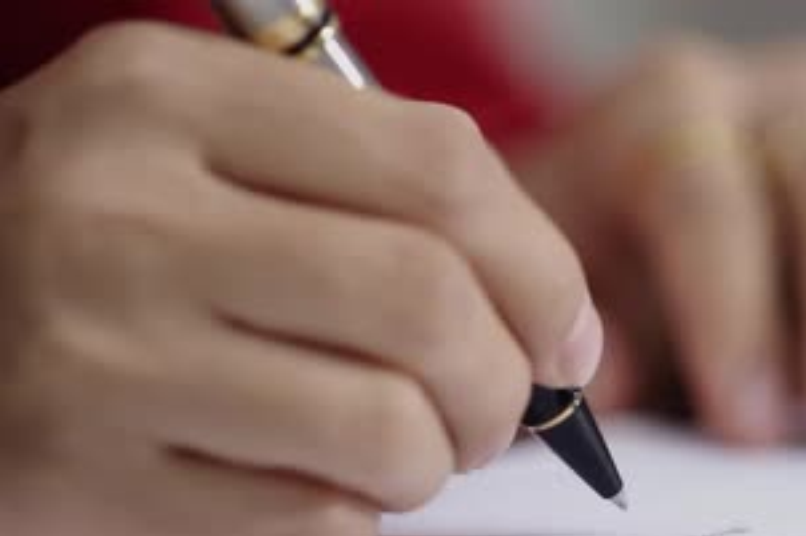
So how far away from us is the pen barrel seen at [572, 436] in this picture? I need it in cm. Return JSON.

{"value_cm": 27.6}

